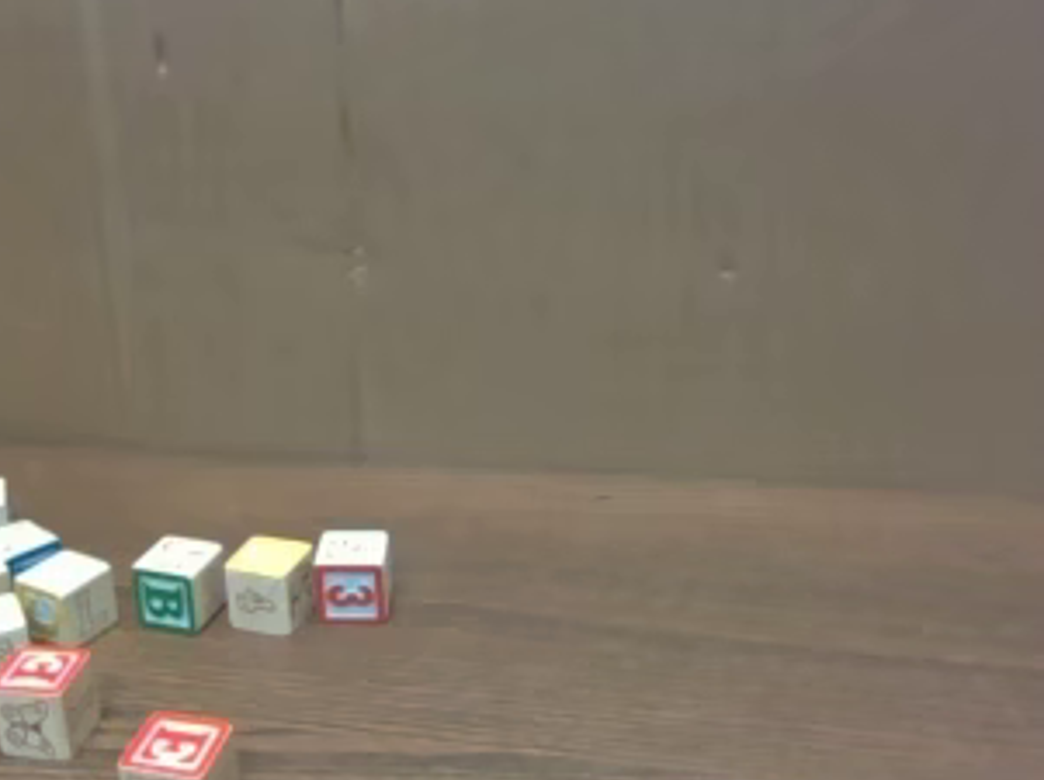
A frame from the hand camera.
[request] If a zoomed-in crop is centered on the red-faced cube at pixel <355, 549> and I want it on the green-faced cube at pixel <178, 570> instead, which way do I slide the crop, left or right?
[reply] Left
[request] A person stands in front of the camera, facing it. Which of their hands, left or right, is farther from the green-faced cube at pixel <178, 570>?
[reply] Left
